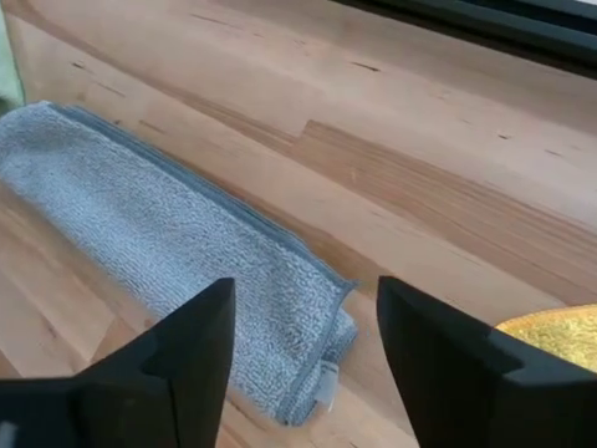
point (183,137) observed depth	26.8 cm.
line length point (175,86) to point (144,309)	15.4 cm.
far object point (144,309) vs point (509,208)	Point (144,309).
estimated depth of point (175,86)	27.8 cm.
closest to lens, point (282,98) or point (587,239)	Point (587,239).
